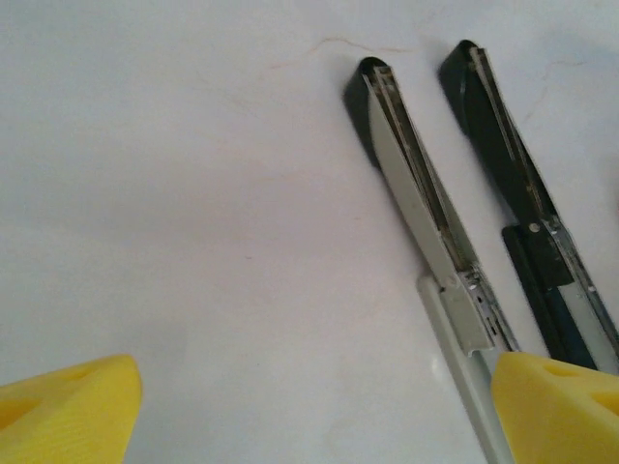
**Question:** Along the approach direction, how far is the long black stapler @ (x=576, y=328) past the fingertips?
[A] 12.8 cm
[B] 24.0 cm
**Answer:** A

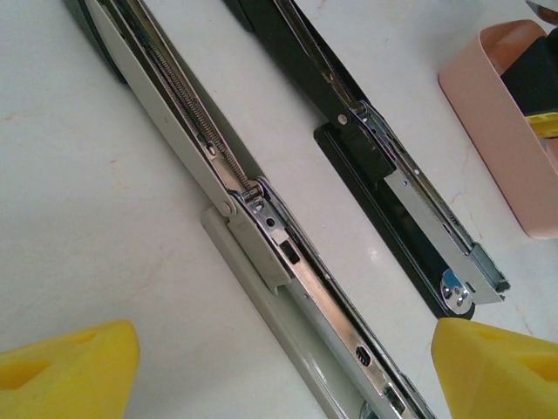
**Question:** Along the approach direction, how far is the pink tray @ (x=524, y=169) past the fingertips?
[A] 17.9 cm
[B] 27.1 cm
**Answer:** A

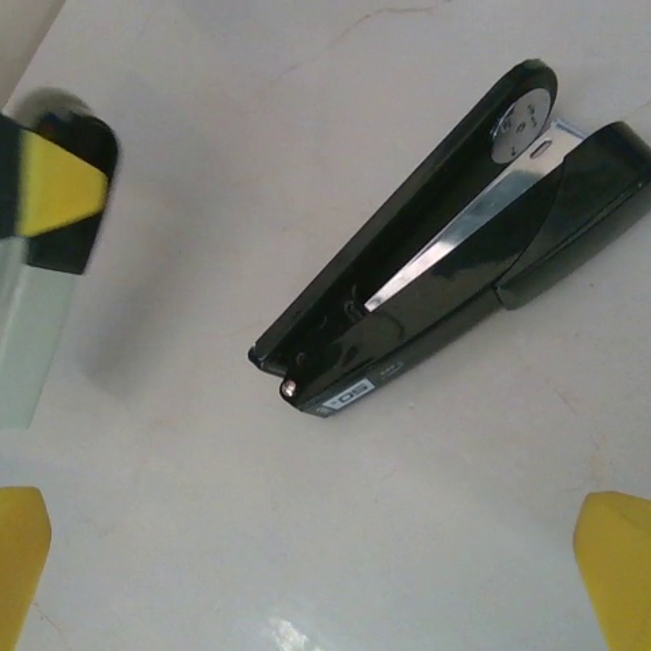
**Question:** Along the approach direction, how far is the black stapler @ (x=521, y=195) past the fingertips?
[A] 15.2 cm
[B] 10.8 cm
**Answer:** B

